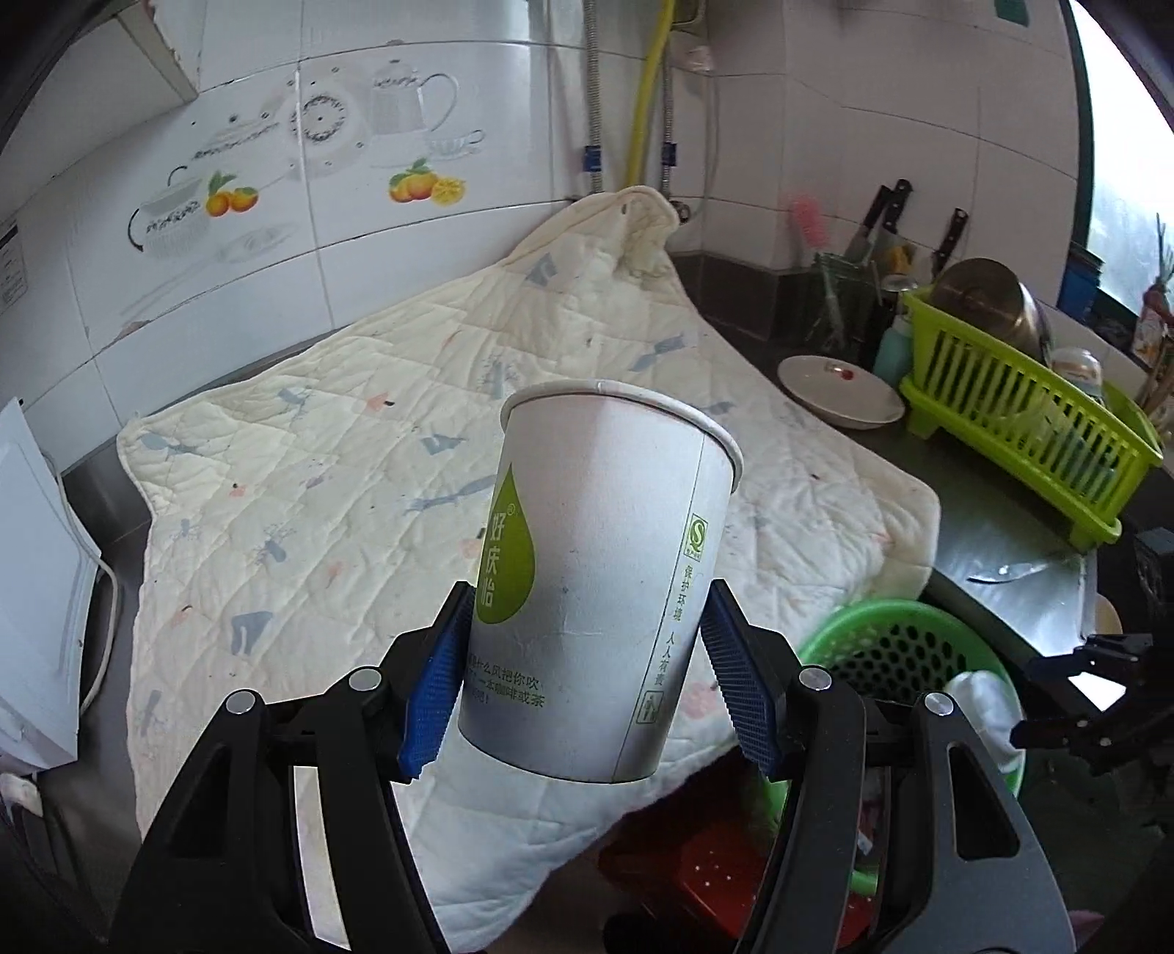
The lime dish rack near (972,365) stays put; if you carried the paper cup near (617,481) there, would you move it right or left across the image? -> right
Taking the green perforated basket near (899,650) as the fixed target, in which direction, right or left, must the paper cup near (617,481) travel within the frame? -> right
Is the paper cup near (617,481) narrow enough to fit between fingers with a 10 centimetres opening? -> yes
If the green perforated basket near (899,650) were slid to the paper cup near (617,481), which way would it move in the image, down or up? -> up
